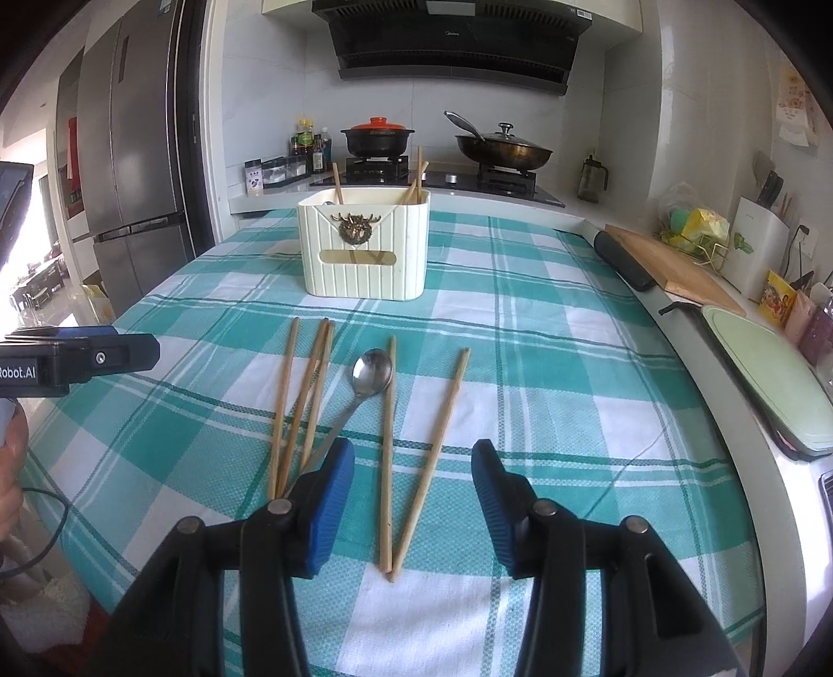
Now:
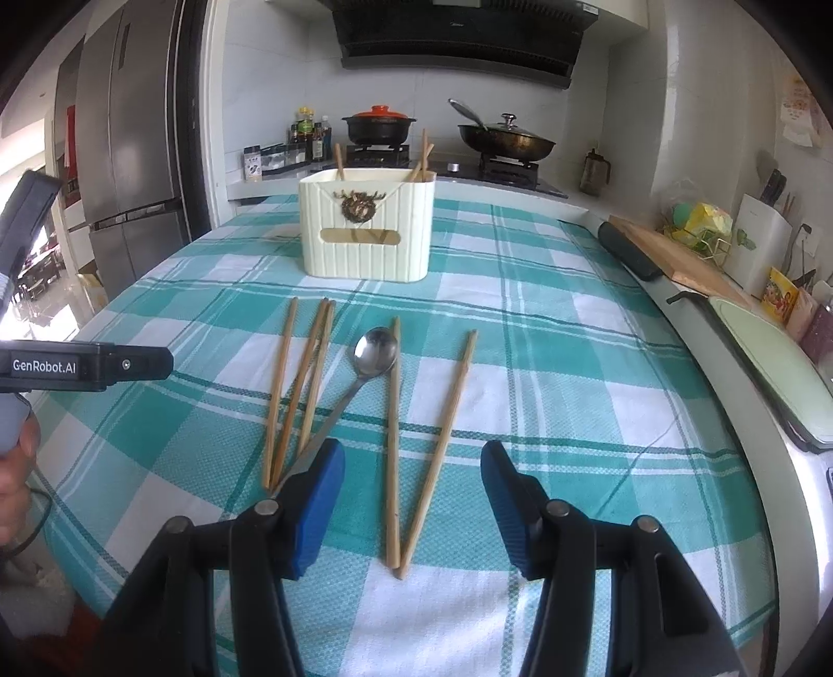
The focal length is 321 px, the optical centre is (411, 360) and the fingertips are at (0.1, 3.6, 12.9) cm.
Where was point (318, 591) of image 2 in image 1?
[318, 592]
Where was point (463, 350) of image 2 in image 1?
[455, 368]
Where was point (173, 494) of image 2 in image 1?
[186, 505]
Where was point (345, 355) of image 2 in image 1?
[344, 374]
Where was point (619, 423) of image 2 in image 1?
[605, 436]
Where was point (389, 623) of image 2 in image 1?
[381, 621]
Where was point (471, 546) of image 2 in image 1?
[458, 553]
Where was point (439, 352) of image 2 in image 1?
[432, 371]
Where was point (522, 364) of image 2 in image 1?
[512, 380]
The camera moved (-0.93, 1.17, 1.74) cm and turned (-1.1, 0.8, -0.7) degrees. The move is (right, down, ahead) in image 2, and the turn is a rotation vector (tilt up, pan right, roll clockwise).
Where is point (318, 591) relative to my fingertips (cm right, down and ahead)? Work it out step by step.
In image 1: (318, 592)
Lens distortion: too large to triangulate
Depth by eye ≈ 13.1 cm
Right of the camera ≈ -4.9 cm
Down from the camera ≈ 12.2 cm
From the fingertips = (right, down, depth) - fingertips = (-4.9, 12.2, 13.1) - (0.1, 3.6, 12.9) = (-5.0, 8.6, 0.2) cm
Would the fingertips close on that exact spot? no
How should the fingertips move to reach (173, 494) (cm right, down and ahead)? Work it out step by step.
In image 1: (186, 505)
Lens distortion: too large to triangulate
Depth by eye ≈ 15.8 cm
Right of the camera ≈ -16.2 cm
Down from the camera ≈ 9.1 cm
From the fingertips = (right, down, depth) - fingertips = (-16.2, 9.1, 15.8) - (0.1, 3.6, 12.9) = (-16.3, 5.5, 2.9) cm
Would the fingertips close on that exact spot? no
